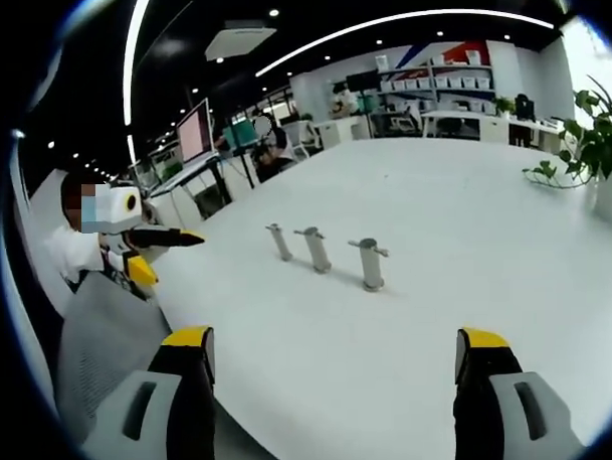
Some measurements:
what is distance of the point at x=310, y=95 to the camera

17.1 ft.

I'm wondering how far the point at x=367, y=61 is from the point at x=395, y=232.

19.8 ft.

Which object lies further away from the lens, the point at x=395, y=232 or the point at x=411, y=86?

The point at x=411, y=86.

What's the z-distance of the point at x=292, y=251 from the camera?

1.2 ft.

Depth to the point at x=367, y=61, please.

13.6 ft.

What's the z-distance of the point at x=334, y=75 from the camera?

15.9 ft.

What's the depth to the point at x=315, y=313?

0.8 ft.

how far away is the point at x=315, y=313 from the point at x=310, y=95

20.8 ft.

